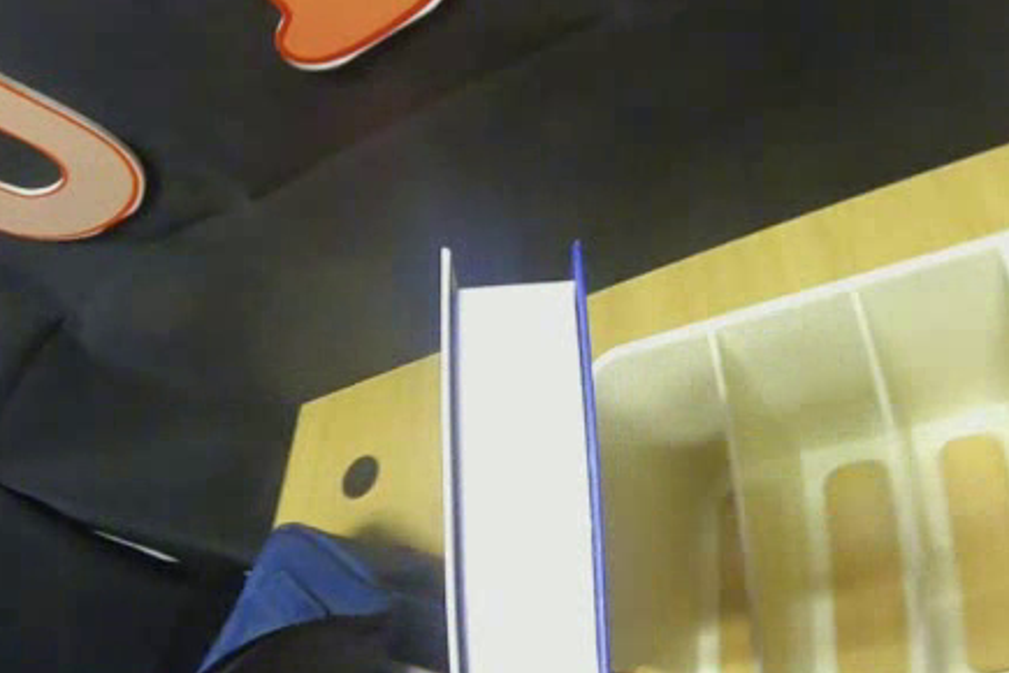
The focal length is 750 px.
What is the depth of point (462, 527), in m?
0.142
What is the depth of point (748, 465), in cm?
43.8
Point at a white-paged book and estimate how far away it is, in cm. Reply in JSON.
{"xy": [518, 565], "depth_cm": 13.8}
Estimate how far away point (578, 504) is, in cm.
14.2
